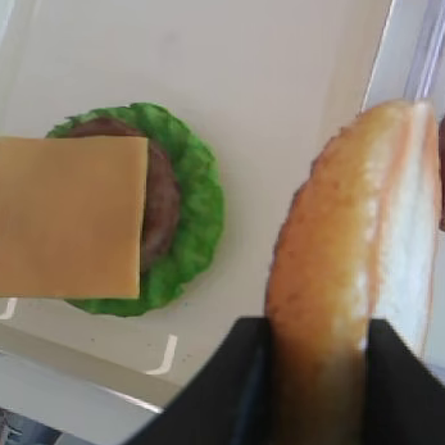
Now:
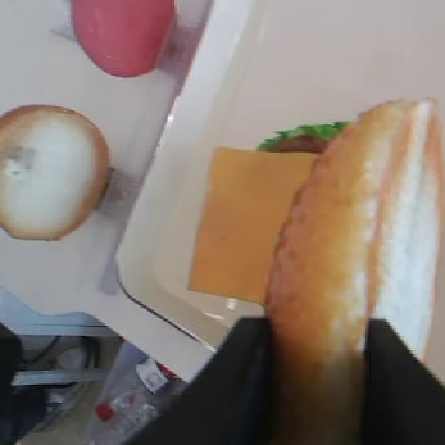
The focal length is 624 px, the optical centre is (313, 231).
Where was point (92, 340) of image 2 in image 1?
out of view
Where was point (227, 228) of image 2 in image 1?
[21, 223]
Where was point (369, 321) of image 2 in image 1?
moved
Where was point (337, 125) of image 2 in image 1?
[133, 106]
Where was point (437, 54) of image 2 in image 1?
[226, 33]
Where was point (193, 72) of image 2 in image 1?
out of view
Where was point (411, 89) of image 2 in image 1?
[204, 68]
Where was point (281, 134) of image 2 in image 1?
[72, 119]
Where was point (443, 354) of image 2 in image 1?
hidden
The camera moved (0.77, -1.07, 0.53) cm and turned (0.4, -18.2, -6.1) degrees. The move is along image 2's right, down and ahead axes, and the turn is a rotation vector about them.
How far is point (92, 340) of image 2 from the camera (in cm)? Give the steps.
Same point in image 1: out of view, so can't triangulate
Estimated depth ≈ 152.6 cm
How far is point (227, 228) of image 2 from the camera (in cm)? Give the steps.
Same point in image 1: (21, 223)
Lens distortion: small
Corrected for the turn = (21, 223) rotated by (-0.4, 18.2, 6.1) degrees = (239, 210)
Disparity in y = 210 − 228 = -18 px
Pixels from centre = 210 − 231 = -21 px
Depth = (focal length × move down − pixels from centre × move ahead) ÷ disparity = (624 × (-1.07) − (-21) × 0.53) ÷ (-18) = (-667.68 − (-11.13)) ÷ (-18) = -656.55 ÷ (-18) = 36.5 cm
